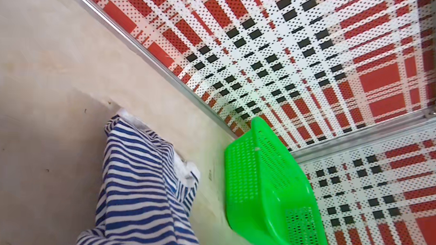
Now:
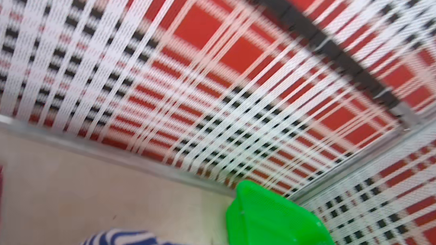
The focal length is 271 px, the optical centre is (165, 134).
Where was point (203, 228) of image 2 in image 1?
[203, 156]
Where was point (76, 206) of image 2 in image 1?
[62, 65]
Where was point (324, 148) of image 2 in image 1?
[344, 110]
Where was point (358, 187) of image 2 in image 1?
[358, 162]
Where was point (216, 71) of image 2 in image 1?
out of view
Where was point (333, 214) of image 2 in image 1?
[322, 183]
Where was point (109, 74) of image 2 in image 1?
out of view
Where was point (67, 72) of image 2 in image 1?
out of view
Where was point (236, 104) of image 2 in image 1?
[290, 15]
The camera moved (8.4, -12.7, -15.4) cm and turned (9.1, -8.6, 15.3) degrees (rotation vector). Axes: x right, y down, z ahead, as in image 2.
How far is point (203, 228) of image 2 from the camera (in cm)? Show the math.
In image 1: (203, 156)
Lens distortion: small, but non-square pixels can throw off triangulation
Estimated depth ≈ 68.7 cm
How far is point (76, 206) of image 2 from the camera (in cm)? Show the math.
In image 1: (62, 65)
Lens distortion: small, but non-square pixels can throw off triangulation
Estimated depth ≈ 52.5 cm
